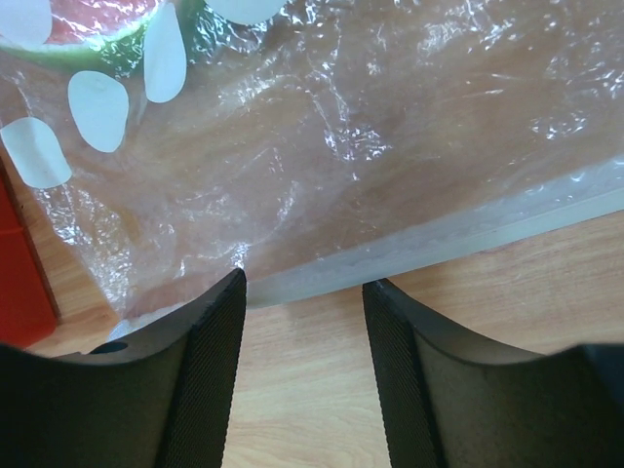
From where this photo was taken, how far away is the point at (596, 88)?
Looks like 12.3 cm.
Could you estimate how far the point at (190, 187) is from the camera?
Its depth is about 17.5 cm.
From where this photo was taken, how far away is the point at (356, 331)?
16.0 cm, roughly.
depth of the point at (163, 371)
Estimated at 7.0 cm.
